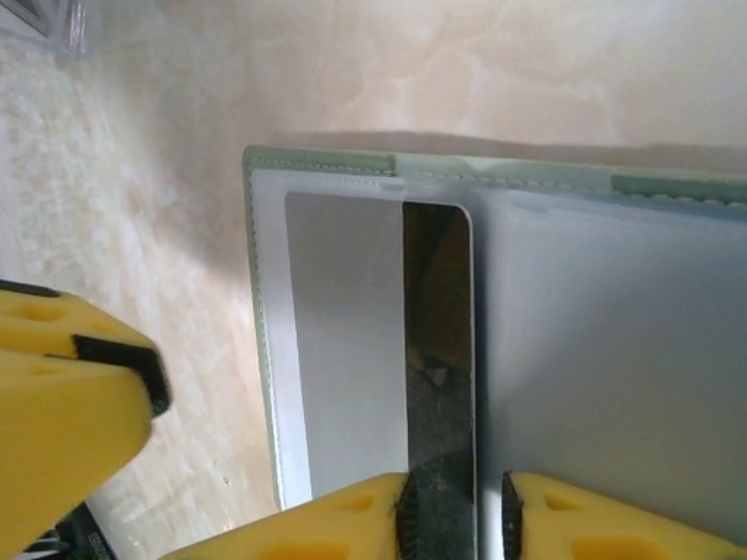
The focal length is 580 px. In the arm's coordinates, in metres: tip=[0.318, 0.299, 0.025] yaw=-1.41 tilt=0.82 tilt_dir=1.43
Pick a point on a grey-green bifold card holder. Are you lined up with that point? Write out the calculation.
Grey-green bifold card holder: at (689, 347)
Spot straight below the gripper: (507, 474)
Offset right in the picture: about 0.029 m
Offset up in the picture: about 0.031 m
Picture right, in the arm's axes = (cos(yaw), sin(yaw)) = (cos(-1.41), sin(-1.41)) = (0.160, -0.987)
Picture up, in the arm's axes = (-sin(yaw), cos(yaw)) = (0.987, 0.160)
Move = offset right * picture right + offset up * picture up = 0.029 * (0.160, -0.987) + 0.031 * (0.987, 0.160) = (0.035, -0.024) m
Target = tip + move = (0.318, 0.299) + (0.035, -0.024) = (0.353, 0.275) m
Length of the move = sqrt(0.035^2 + (-0.024)^2) = 0.042 m
Lined up (within 0.02 m)? 0.042 >= 0.02, so no
